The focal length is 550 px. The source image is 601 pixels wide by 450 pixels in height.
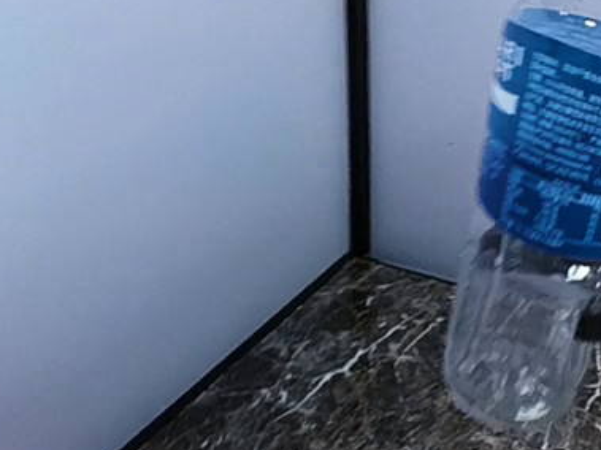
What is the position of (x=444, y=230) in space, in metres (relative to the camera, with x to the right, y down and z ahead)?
(0.266, 0.009, 0.983)

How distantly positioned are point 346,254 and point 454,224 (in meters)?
0.225

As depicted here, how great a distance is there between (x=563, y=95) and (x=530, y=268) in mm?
65

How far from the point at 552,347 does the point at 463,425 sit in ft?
1.635

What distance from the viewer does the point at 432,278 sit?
0.944 meters

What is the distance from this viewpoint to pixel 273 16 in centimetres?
74.4

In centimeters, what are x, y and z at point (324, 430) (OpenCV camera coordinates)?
(2.8, 25.6, 64.9)

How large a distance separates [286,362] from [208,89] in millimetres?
395

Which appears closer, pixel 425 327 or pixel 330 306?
pixel 425 327

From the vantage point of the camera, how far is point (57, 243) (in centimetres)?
53.6

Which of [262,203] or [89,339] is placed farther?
[262,203]

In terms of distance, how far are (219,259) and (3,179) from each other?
0.350 metres

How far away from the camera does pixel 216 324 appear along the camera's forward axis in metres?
0.781

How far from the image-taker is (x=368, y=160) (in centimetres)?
101.7

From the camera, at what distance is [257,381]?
0.739 meters

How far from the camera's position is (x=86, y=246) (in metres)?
0.568

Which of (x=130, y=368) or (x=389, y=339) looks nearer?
(x=130, y=368)

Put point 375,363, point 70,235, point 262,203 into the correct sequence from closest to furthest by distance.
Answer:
point 70,235
point 375,363
point 262,203

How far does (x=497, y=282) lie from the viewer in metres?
0.195

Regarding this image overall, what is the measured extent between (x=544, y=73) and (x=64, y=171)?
19.36 inches

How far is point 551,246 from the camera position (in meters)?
0.169

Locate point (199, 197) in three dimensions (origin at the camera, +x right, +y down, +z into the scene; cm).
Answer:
(-13.2, -3.7, 70.4)

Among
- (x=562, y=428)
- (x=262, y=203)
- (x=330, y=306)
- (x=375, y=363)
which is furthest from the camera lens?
(x=330, y=306)
